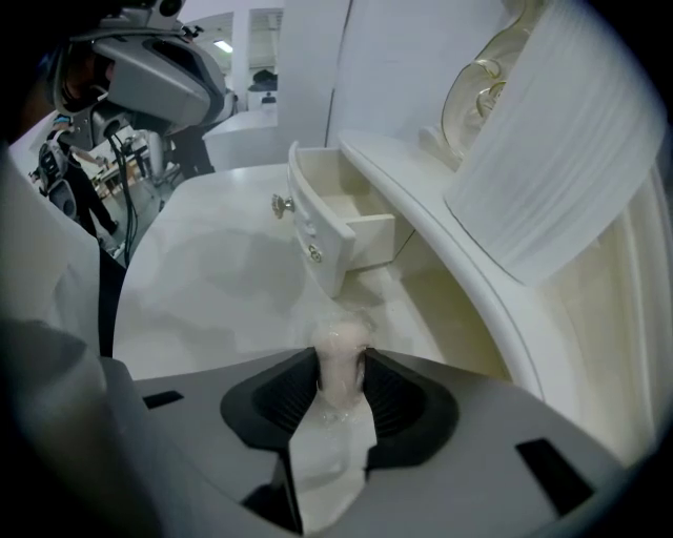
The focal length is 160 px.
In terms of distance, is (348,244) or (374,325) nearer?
(348,244)

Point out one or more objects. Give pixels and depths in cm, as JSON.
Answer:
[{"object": "white dressing table", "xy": [210, 284], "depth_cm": 13.2}, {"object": "little open drawer", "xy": [315, 231], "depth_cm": 10.2}]

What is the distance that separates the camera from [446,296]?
152 millimetres

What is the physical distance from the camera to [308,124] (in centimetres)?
67.8

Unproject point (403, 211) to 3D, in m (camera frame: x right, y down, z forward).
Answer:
(0.038, -0.035, 0.089)

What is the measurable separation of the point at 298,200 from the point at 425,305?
0.489 ft

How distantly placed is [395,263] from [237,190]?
0.262m

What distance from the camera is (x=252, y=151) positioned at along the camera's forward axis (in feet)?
2.296

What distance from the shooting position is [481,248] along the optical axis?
0.213 ft

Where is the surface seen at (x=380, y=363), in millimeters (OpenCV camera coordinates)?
(22, 50, 77)

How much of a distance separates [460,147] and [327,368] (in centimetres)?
25.3

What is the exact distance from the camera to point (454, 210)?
0.076m

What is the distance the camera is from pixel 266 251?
0.524 ft

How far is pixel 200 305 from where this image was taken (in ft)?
0.391

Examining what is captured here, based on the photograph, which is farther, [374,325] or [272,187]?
[272,187]

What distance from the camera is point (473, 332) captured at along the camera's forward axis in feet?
0.432

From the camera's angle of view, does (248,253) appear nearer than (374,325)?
No
